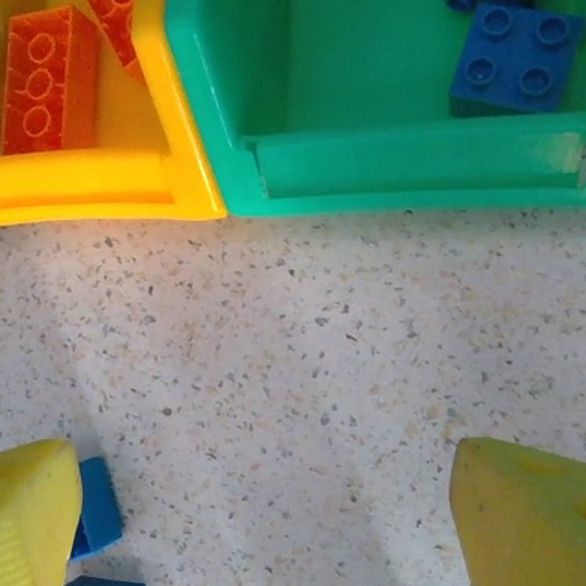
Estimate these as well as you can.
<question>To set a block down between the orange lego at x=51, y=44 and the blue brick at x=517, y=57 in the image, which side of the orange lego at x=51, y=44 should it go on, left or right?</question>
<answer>Right.</answer>
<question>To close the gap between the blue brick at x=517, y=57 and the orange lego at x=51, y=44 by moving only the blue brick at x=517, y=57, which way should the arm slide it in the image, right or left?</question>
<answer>Left.</answer>
